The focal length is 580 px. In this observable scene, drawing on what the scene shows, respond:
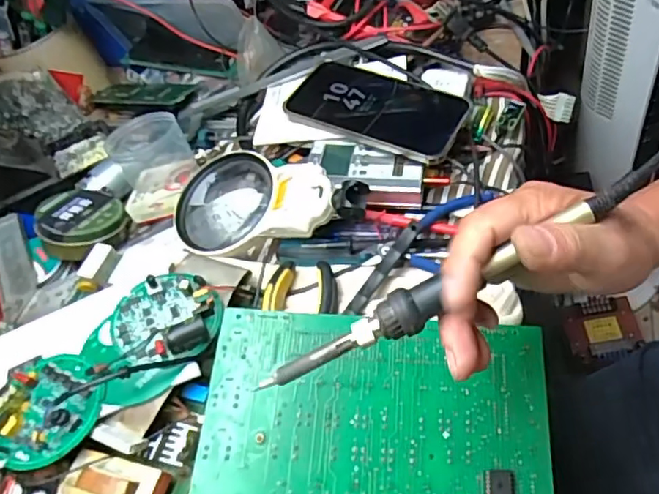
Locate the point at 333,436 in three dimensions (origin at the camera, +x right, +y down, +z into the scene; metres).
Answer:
(0.005, 0.118, 0.377)

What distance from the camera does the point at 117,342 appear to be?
16.97 inches

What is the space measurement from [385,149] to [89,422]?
29.1 cm

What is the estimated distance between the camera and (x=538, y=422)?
37.3 centimetres

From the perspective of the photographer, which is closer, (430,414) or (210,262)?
(430,414)

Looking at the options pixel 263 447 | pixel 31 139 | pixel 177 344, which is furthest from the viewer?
pixel 31 139

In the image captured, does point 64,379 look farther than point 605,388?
No

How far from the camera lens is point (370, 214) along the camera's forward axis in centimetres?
49.1

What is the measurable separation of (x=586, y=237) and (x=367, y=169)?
270 millimetres

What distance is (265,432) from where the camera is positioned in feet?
1.240

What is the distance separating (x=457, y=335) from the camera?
27.5 cm

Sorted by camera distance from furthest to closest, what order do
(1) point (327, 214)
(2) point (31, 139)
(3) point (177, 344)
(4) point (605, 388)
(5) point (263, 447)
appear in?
(2) point (31, 139) → (4) point (605, 388) → (1) point (327, 214) → (3) point (177, 344) → (5) point (263, 447)

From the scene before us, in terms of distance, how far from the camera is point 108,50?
0.690m

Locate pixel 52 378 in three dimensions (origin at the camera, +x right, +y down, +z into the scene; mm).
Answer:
(-177, 85, 426)

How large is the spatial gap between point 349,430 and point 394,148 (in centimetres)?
23.3

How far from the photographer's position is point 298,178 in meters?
0.471

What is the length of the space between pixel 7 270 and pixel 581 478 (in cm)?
51.1

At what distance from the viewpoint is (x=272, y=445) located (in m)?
0.375

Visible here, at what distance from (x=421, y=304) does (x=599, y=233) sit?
92mm

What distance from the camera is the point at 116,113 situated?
654mm

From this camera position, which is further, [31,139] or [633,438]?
[31,139]

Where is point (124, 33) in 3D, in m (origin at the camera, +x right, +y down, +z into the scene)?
(-0.217, -0.233, 0.662)

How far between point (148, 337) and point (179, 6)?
0.332 metres
